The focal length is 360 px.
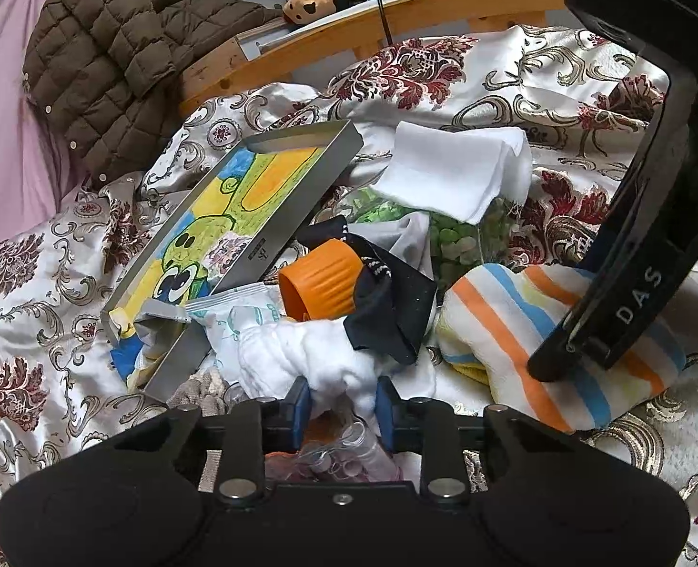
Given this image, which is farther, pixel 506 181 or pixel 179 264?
pixel 179 264

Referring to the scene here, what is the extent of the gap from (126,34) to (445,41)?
690mm

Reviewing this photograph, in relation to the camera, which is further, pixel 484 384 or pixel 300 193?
pixel 300 193

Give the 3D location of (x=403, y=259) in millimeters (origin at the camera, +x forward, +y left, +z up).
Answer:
(197, -31, 13)

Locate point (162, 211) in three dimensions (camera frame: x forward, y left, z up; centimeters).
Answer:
(62.0, 36.2, 14.4)

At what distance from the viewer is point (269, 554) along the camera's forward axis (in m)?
0.042

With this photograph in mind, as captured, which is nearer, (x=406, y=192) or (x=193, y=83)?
(x=406, y=192)

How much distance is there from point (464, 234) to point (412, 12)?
41.8 cm

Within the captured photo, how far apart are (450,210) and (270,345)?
122 mm

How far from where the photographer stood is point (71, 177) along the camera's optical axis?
86.9 centimetres

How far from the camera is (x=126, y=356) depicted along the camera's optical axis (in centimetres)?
32.2

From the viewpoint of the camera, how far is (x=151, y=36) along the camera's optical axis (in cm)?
55.7

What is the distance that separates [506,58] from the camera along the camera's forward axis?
12.35 inches

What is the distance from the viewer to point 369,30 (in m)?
0.454

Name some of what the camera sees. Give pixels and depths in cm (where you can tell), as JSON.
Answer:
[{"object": "jacket", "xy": [114, 62], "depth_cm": 60.3}, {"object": "towel", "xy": [506, 334]}, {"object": "bedspread", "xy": [28, 315]}, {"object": "folded cloth", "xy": [453, 174], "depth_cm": 20.1}, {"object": "cap", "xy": [321, 279], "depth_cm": 18.4}]

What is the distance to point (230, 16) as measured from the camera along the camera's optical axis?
2.267 ft

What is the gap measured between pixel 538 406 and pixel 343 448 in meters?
0.092

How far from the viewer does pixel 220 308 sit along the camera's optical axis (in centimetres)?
27.8
